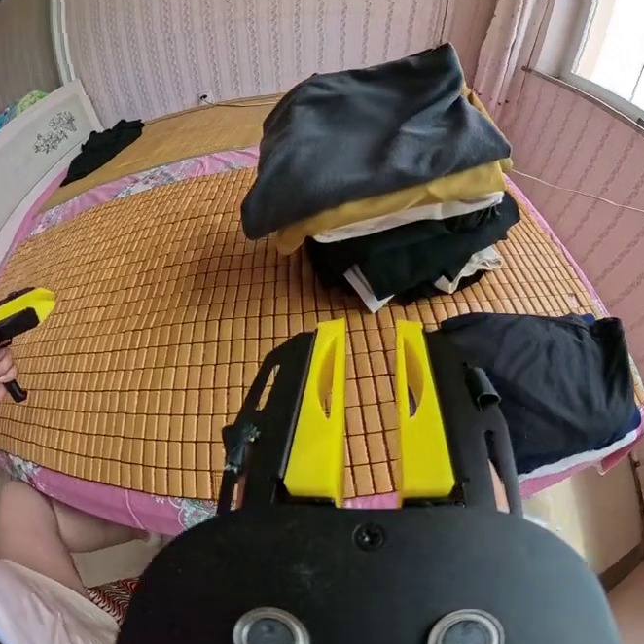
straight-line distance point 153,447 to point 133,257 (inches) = 18
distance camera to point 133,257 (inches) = 23
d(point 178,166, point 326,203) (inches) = 34
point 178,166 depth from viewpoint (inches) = 32
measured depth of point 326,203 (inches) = 11
